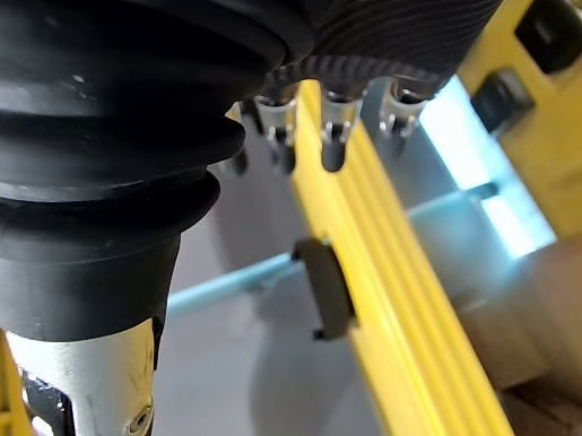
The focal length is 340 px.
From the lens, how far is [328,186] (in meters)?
0.378

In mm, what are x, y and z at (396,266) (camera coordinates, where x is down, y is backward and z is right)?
(49, -349, 107)

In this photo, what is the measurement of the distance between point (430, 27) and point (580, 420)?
546 millimetres

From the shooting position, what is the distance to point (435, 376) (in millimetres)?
318

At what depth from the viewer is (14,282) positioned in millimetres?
57

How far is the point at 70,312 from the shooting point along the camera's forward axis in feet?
0.206

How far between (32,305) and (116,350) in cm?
2.0

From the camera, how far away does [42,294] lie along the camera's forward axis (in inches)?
2.32

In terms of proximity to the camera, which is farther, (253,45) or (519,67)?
(519,67)

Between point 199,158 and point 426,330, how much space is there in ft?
1.089

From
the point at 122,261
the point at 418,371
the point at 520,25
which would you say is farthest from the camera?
the point at 520,25

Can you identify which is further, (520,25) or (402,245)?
(520,25)

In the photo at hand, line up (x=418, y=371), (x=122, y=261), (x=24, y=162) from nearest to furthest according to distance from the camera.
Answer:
(x=24, y=162)
(x=122, y=261)
(x=418, y=371)

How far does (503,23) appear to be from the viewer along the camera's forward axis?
660mm

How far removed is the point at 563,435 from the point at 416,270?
0.976 feet

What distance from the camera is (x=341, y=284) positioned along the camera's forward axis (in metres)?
0.465

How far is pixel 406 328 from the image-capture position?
32.5cm

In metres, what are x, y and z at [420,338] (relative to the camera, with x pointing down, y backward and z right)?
(0.114, -0.327, 0.124)

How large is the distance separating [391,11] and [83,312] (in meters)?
0.088

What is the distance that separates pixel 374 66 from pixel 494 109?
2.597ft

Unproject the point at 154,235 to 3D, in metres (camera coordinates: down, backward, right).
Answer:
(0.003, -0.060, -0.024)

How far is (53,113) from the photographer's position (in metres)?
0.044

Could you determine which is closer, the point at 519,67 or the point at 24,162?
the point at 24,162
